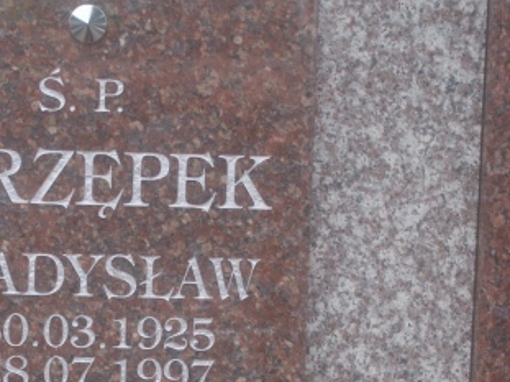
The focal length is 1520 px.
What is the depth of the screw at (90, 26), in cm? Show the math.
Opposite edges: (87, 3), (87, 43)
Physical span ~ 2.6 cm
Apparent span = 43 - 3 = 40 px
Distance = focal length * physical span / apparent span = 1520 * 2.6 / 40 = 98.8 cm
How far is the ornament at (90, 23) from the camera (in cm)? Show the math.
Opposite edges: (87, 3), (87, 43)
Physical span ~ 2.6 cm
Apparent span = 43 - 3 = 40 px
Distance = focal length * physical span / apparent span = 1520 * 2.6 / 40 = 98.8 cm
